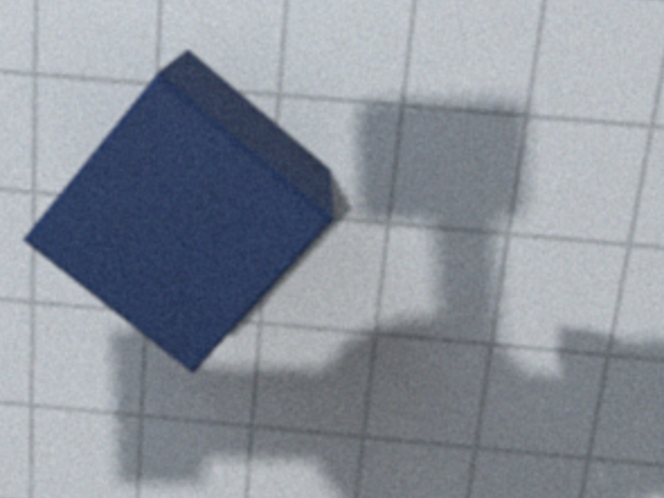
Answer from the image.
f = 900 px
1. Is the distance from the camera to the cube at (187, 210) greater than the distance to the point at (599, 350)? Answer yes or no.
No.
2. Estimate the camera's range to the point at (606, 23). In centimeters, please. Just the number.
22
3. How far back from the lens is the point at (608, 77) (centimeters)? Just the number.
22
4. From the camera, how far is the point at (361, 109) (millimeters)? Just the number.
223
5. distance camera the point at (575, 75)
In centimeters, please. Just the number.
22
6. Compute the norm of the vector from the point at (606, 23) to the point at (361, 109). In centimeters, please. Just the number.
6
